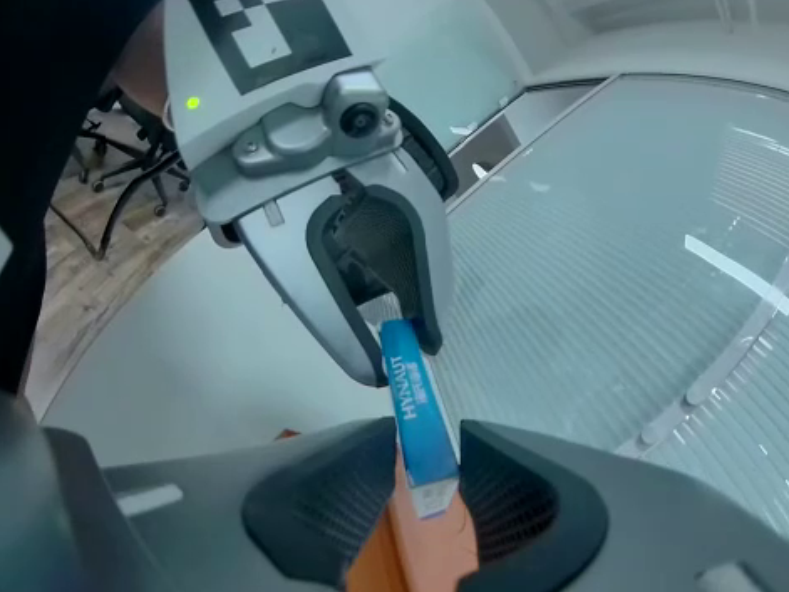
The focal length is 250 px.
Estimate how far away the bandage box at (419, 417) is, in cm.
11.2
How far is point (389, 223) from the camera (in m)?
0.14
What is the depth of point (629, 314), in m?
0.47
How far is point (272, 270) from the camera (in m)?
0.09
